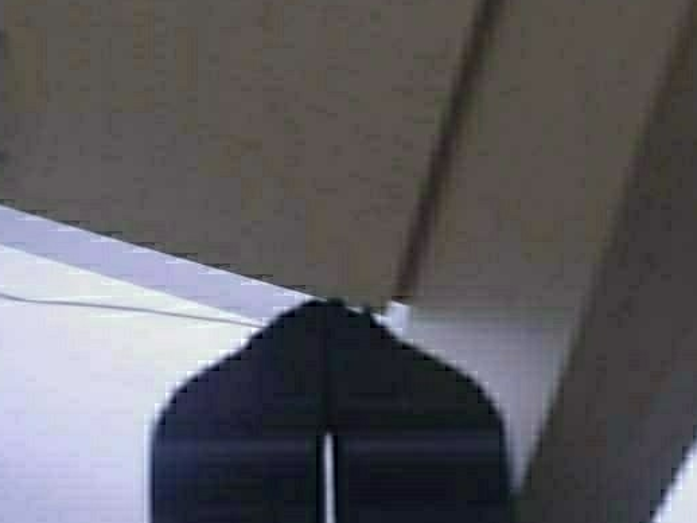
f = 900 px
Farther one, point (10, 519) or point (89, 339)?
I'd go with point (89, 339).
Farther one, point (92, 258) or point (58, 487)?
I'd go with point (92, 258).
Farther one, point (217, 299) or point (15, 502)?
I'd go with point (217, 299).
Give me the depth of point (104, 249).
Roughly 100.4 centimeters from the viewpoint.
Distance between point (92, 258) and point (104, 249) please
My estimate is 1.8 centimeters.
